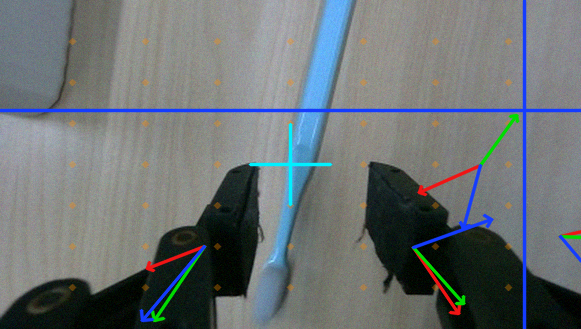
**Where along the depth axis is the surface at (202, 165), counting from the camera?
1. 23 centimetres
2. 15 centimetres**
2. 15 centimetres

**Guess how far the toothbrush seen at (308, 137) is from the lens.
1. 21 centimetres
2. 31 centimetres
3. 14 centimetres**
3. 14 centimetres

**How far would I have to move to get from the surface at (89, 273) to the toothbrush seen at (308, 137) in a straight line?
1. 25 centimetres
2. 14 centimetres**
2. 14 centimetres

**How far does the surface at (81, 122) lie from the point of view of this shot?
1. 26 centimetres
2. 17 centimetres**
2. 17 centimetres

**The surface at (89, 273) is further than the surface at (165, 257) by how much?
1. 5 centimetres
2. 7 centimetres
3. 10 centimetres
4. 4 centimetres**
3. 10 centimetres

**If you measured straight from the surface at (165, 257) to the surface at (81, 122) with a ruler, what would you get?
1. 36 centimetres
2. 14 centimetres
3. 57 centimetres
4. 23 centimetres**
2. 14 centimetres

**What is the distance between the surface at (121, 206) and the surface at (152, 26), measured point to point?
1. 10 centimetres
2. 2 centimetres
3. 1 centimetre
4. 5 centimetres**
1. 10 centimetres

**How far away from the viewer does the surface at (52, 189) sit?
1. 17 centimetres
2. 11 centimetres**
1. 17 centimetres

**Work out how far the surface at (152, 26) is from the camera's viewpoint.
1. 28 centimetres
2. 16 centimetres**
2. 16 centimetres

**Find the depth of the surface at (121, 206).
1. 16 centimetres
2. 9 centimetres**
1. 16 centimetres

